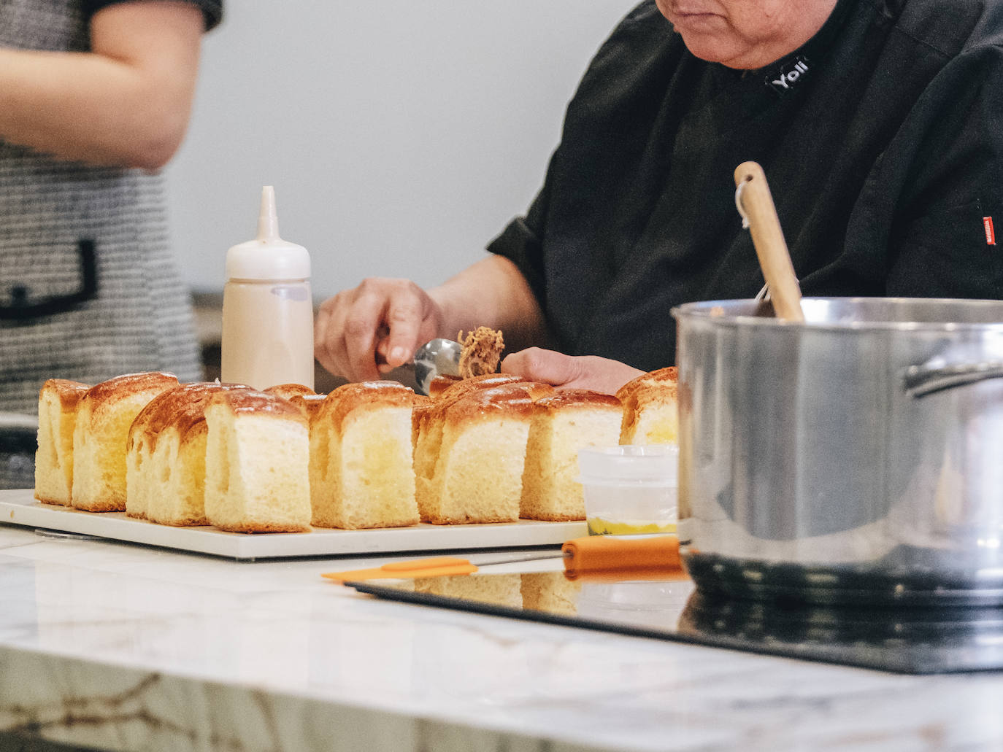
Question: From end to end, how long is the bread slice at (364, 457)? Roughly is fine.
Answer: roughly 0.1 meters

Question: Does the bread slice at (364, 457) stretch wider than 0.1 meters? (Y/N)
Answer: N

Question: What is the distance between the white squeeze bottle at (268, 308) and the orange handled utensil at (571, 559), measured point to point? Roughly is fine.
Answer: roughly 0.5 meters

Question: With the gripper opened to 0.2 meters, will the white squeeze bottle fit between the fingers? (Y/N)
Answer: Y

